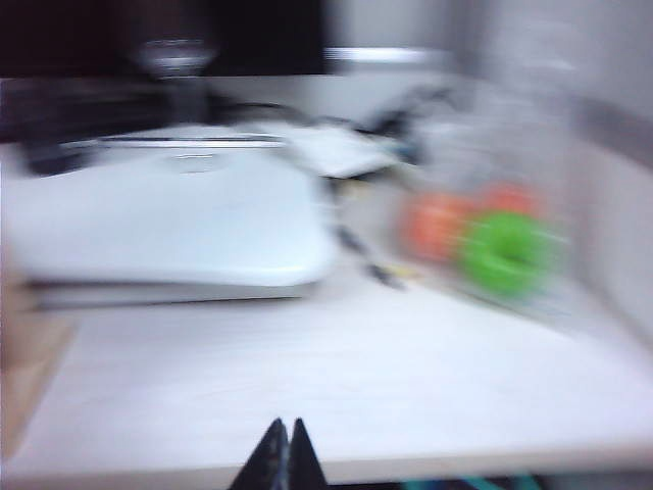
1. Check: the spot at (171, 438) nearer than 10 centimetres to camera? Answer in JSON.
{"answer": false}
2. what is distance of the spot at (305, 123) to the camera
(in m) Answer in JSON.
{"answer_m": 0.766}
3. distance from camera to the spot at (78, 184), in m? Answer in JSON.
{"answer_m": 0.521}
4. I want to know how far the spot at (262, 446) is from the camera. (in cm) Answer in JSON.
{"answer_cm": 8.4}
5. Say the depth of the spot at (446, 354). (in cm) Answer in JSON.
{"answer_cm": 37.8}
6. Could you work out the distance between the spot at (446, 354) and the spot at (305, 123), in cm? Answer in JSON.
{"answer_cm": 50.3}
